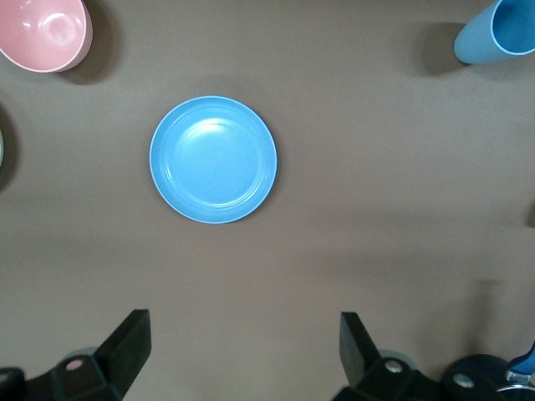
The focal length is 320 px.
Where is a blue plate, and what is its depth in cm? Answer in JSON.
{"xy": [212, 148], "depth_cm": 51.9}
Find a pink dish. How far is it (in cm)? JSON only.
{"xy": [45, 33], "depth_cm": 47.9}
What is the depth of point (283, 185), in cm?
53.4
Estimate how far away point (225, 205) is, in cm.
53.2
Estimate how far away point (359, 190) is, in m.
0.54
